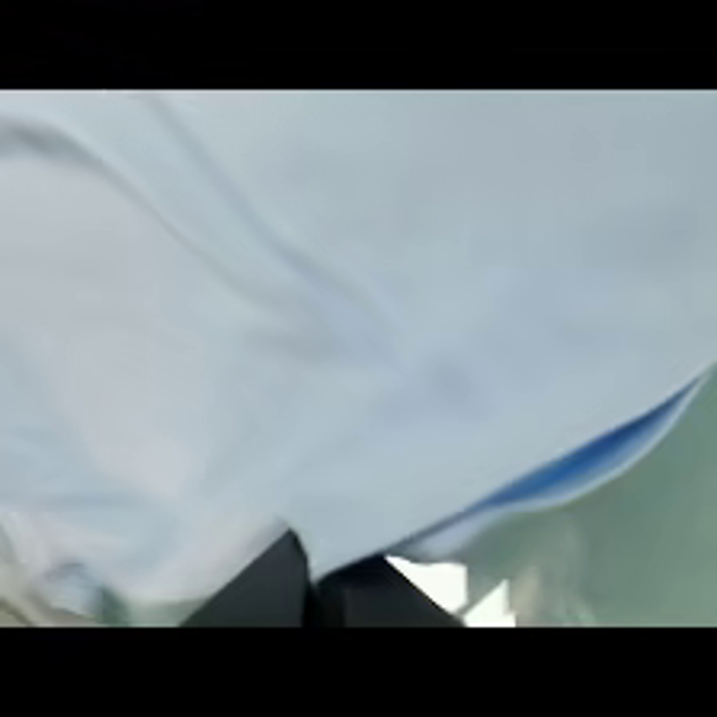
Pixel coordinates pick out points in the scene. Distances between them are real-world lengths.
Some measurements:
Input: Length of the straight line joining point column 606, row 571 and point column 264, row 603? Tell me briefly.
Output: Straight line: 14.1 cm.
Input: depth of point column 606, row 571
Tell me briefly.
Output: 23.4 cm.
Input: Depth of point column 603, row 571 minus depth of point column 401, row 587? Tell me briefly.
Output: It's 8.7 cm deeper.
Input: How much distance separates the camera from point column 264, row 603? Tell me briefly.
Output: 14.0 cm.
Input: Find the distance between point column 680, row 580 and the camera. Tell me briefly.
Output: Estimated at 21.8 cm.
